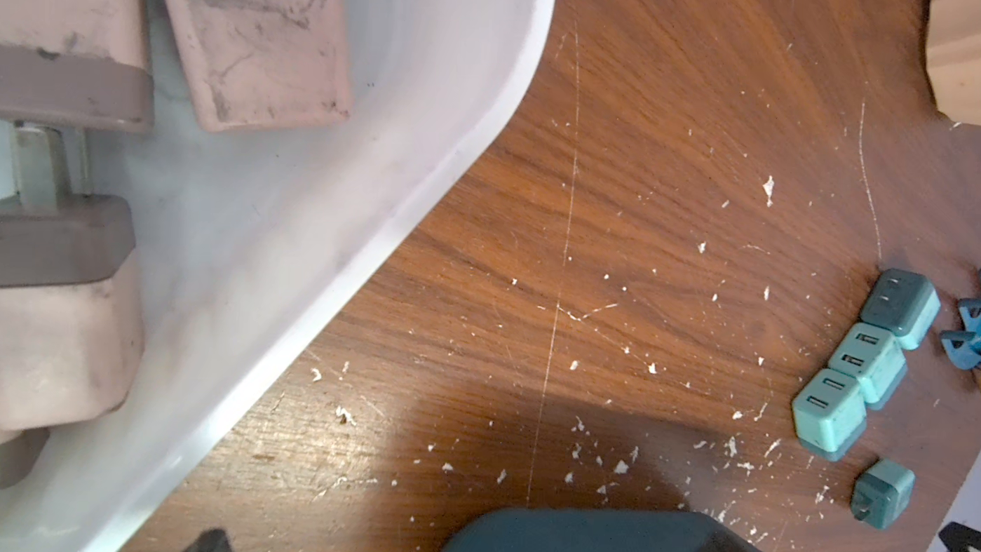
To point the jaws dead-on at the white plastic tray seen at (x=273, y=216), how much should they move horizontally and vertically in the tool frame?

left by 5.8 centimeters and up by 3.3 centimeters

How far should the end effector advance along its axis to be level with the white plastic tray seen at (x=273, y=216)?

approximately 7.5 centimeters

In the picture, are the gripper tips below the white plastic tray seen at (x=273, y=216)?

yes

